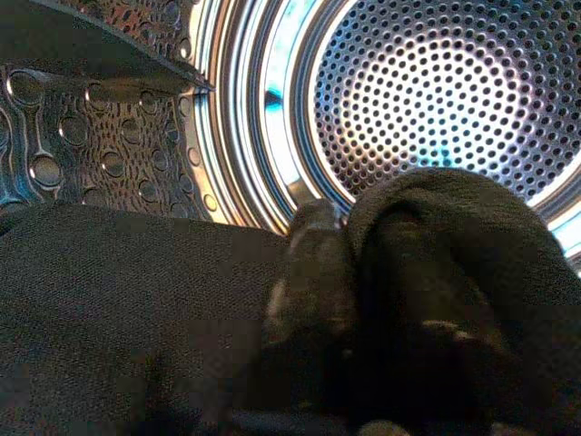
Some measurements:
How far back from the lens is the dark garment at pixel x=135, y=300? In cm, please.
~8.8 centimeters.

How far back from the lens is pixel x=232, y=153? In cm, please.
~46.4 centimeters.

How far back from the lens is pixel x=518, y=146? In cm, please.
~42.1 centimeters.

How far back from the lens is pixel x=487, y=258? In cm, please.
~7.5 centimeters.

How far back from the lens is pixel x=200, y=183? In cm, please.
~43.8 centimeters.

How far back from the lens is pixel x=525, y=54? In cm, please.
~40.1 centimeters.

